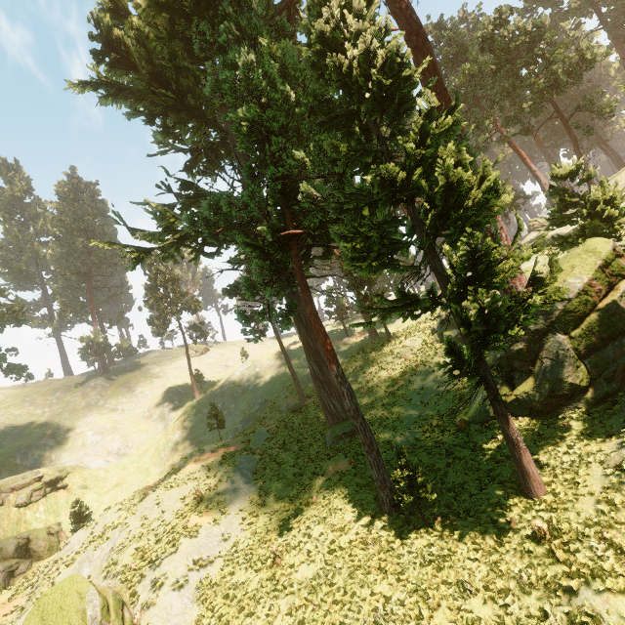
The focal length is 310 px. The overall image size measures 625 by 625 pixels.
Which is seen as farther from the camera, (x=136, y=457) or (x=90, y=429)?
(x=90, y=429)

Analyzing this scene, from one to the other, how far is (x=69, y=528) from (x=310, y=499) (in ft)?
97.6

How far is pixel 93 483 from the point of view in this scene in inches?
1441

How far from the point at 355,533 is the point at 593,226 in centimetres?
2017

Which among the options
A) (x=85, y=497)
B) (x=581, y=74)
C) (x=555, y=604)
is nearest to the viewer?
(x=555, y=604)

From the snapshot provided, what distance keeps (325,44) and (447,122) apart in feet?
21.7

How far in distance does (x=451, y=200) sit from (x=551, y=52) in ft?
110

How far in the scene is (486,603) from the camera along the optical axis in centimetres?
983

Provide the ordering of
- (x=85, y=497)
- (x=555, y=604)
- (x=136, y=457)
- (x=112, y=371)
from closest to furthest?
1. (x=555, y=604)
2. (x=85, y=497)
3. (x=136, y=457)
4. (x=112, y=371)

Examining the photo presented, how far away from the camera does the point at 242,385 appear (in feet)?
157

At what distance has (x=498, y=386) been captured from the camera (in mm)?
17297

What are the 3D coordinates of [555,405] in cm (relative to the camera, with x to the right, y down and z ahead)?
(1157, 445, 1490)

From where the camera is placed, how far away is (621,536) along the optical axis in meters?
9.28

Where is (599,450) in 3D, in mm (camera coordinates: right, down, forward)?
(11164, 5382, 12172)

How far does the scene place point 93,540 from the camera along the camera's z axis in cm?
2134

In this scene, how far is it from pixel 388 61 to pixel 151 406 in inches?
2146

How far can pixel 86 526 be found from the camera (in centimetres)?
2350

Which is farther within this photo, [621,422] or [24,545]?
[24,545]

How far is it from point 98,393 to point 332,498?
5715cm

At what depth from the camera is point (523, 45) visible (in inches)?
1206

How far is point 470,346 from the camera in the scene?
10727 mm

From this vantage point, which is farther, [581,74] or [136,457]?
[136,457]

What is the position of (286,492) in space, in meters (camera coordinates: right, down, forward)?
(-1.65, 11.46, 19.88)
